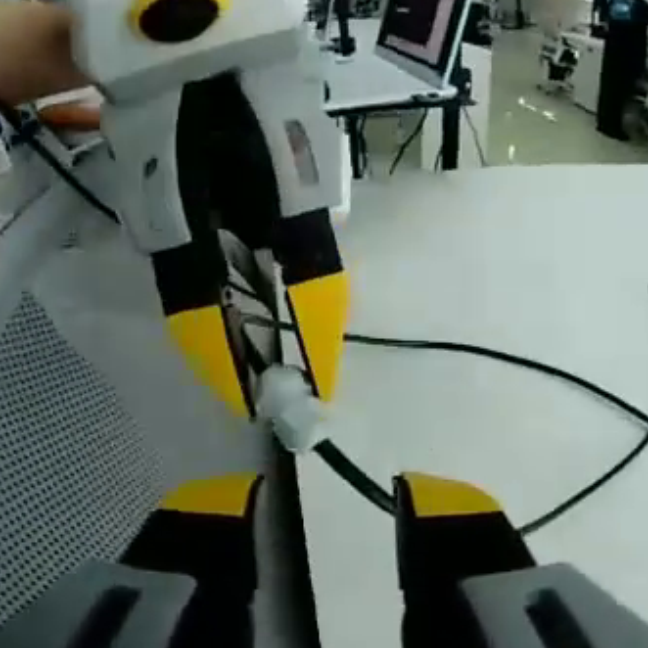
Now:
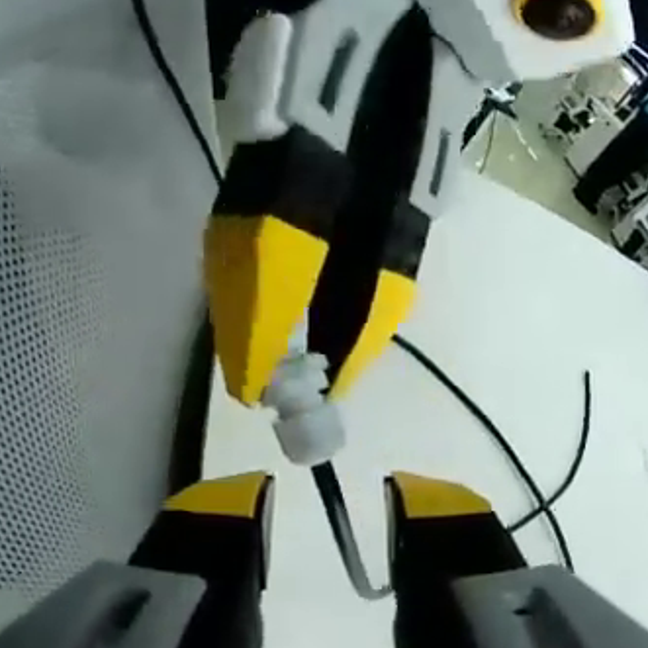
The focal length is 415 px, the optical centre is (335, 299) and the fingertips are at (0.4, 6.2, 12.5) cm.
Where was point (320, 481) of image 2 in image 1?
[333, 462]
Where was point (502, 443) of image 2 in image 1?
[586, 388]
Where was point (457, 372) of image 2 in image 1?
[514, 345]
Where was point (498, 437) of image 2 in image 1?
[580, 384]
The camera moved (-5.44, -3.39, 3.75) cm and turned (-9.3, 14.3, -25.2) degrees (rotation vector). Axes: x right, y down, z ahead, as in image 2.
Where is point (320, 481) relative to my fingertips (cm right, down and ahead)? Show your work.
In image 1: (333, 462)
Lens distortion: small
With the camera's turn undone = (333, 462) rotated by (9.3, -14.3, 25.2) degrees = (177, 358)
Parallax in x = 177 - 320 = -143 px
Pixels from centre = 177 - 335 = -158 px
Depth = (focal length × move right - pixels from centre × move ahead) / parallax = (415 × (-5.44) - (-158) × 3.75) / (-143) = (-2257.6 - (-592.5)) / (-143) = -1665.1 / (-143) = 11.6 cm
Right of the camera ≈ -0.5 cm
Down from the camera ≈ 5.6 cm
From the fingertips = (right, down, depth) - fingertips = (-0.5, 5.6, 11.6) - (0.4, 6.2, 12.5) = (-0.9, -0.6, -0.9) cm
Between the fingers? yes
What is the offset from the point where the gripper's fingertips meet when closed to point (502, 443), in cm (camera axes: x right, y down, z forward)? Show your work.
In image 1: (586, 388)
Lens distortion: too large to triangulate
Estimated depth ≈ 33.9 cm
Right of the camera ≈ 15.1 cm
Down from the camera ≈ 13.1 cm
From the fingertips = (right, down, depth) - fingertips = (15.1, 13.1, 33.9) - (0.4, 6.2, 12.5) = (14.7, 6.9, 21.4) cm
Between the fingers? no
